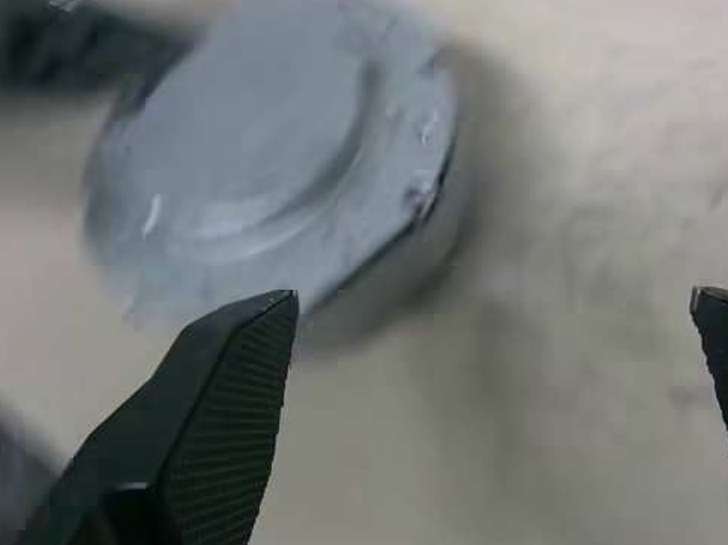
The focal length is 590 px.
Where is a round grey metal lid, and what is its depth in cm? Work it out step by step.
Position in the image: (291, 144)
Edge pixels: (116, 286), (432, 31)
Span in the image = sqrt((432 - 116)**2 + (286 - 31)**2) = 406 px
True span ~ 9.1 cm
Depth = focal length * true span / span in the image = 590 * 9.1 / 406 = 13.2 cm
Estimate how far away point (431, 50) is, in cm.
13.6
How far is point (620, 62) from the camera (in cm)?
15.7
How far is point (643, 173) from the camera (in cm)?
14.5
